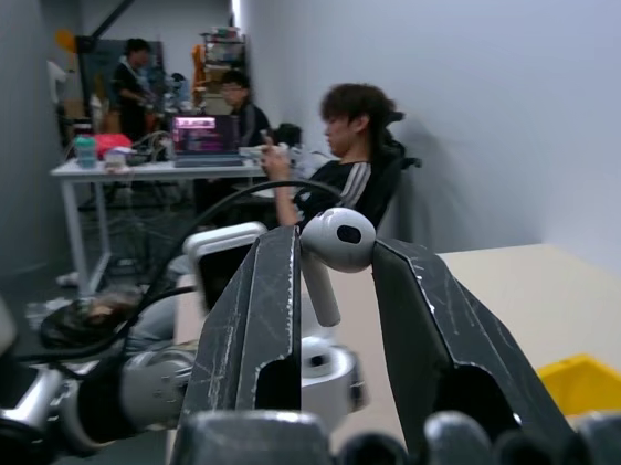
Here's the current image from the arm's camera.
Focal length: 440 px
Can you tell how far the earbud near 336,244 is from the camera?
Answer:
About 4.0 inches
How far back from the lens is the surface at 340,90?
Answer:
About 54.7 inches
Distance from the surface at 339,226 to the surface at 114,370?
Answer:
About 10.7 inches
Can you tell how far the surface at 586,369 is from the camera?
Answer:
About 16.1 inches
For this image, determine the depth of the surface at 429,327.
Answer:
About 2.6 inches
Let me know the depth of the surface at 261,326.
Answer:
About 2.5 inches
How far does the camera sit from the surface at 339,226?
Answer:
About 4.1 inches
Which is at a greater distance from the camera, the surface at 428,355 or the surface at 114,370?
Answer:
The surface at 114,370
